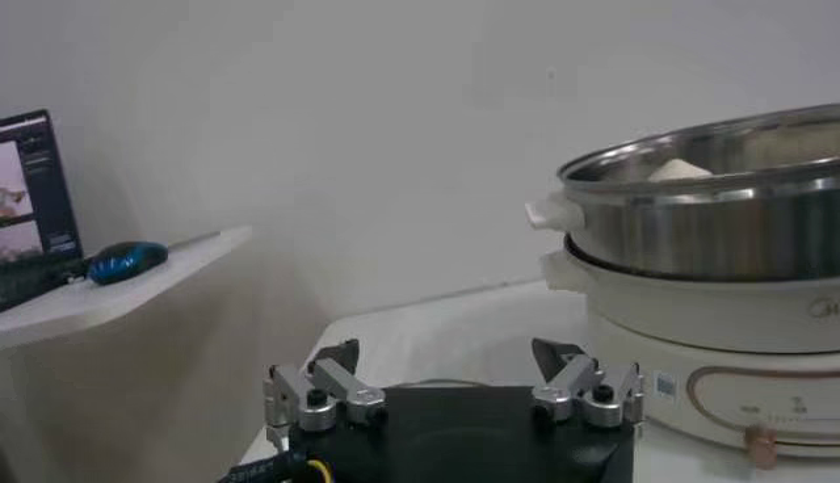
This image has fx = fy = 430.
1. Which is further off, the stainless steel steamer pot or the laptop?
the laptop
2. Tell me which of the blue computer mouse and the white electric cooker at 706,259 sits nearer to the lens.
the white electric cooker
